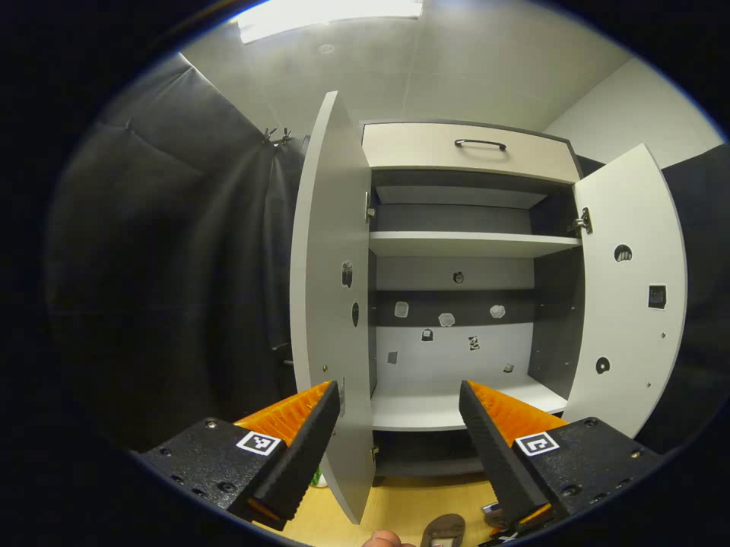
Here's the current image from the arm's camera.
Give me the depth of point 395,271. Report lengths in centimetres. No need to be exact. Return JSON.
=> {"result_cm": 66}
Is point 268,159 nearer the camera than the cabinet at 462,244, or is it the reverse? Return JSON.
=> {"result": "cabinet at 462,244"}
Where in the image do you see the drawer, and how far from the camera (in centimetres)? Return JSON.
=> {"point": [462, 152], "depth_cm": 43}
